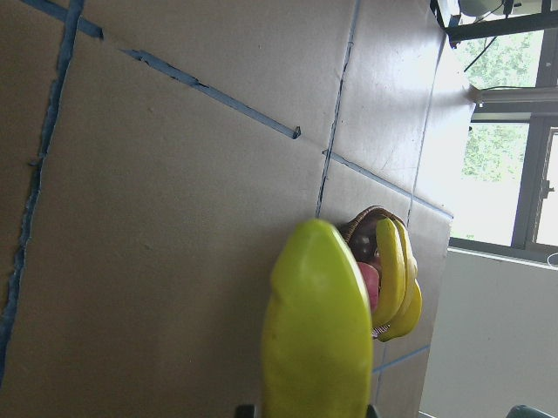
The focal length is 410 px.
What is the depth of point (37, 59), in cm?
28.4
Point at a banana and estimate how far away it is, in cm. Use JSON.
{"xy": [316, 343], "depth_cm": 12.8}
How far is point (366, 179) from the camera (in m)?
0.729
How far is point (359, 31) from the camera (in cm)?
64.0
